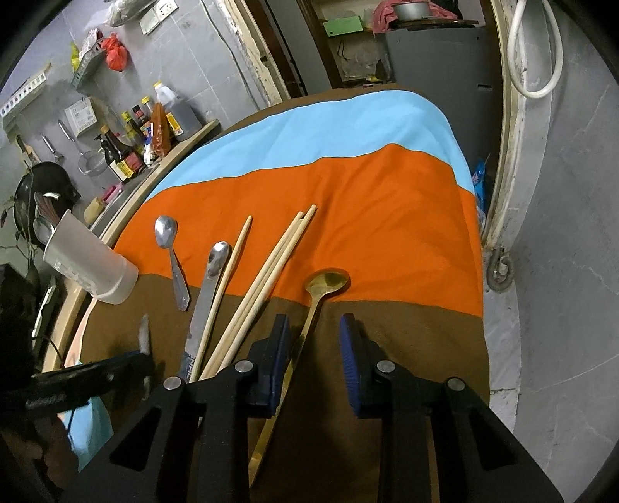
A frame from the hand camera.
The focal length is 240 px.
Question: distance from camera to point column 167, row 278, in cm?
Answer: 21.0

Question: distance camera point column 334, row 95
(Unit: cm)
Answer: 31.5

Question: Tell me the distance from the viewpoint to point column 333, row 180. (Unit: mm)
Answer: 207

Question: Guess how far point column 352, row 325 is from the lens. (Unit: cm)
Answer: 10.7

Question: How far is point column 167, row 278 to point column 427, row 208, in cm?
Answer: 24.4

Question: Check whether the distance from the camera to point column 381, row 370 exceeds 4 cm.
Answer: Yes.

